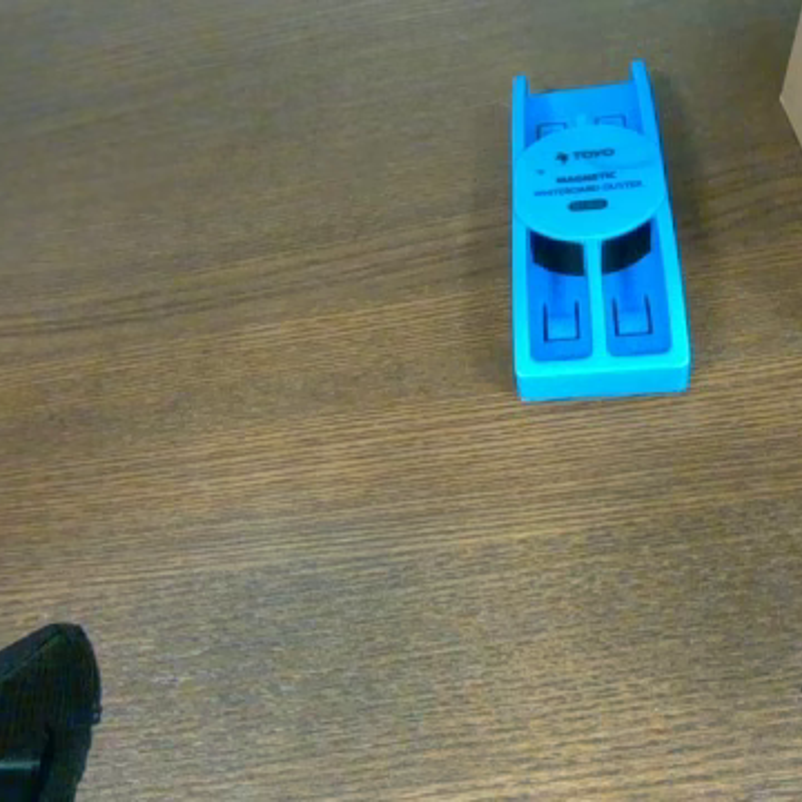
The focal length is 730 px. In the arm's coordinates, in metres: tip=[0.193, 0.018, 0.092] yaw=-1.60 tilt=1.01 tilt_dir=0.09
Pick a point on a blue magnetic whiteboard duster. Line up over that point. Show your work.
Blue magnetic whiteboard duster: at (600, 301)
Where the gripper would land: (528, 745)
Gap right in the picture ≈ 0.028 m
Gap up in the picture ≈ 0.122 m
Picture right, in the arm's axes = (cos(yaw), sin(yaw)) = (cos(-1.60), sin(-1.60)) = (-0.029, -1.000)
Picture up, in the arm's axes = (-sin(yaw), cos(yaw)) = (1.000, -0.029)
Move = gap right × picture right + gap up × picture up = 0.028 × (-0.029, -1.000) + 0.122 × (1.000, -0.029) = (0.121, -0.032) m
Goal = tip + move = (0.193, 0.018) + (0.121, -0.032) = (0.314, -0.014) m
Distance to move = √(0.121² + (-0.032)²) = 0.125 m
Lined up already (within 0.02 m)? 0.125 ≥ 0.02, so no
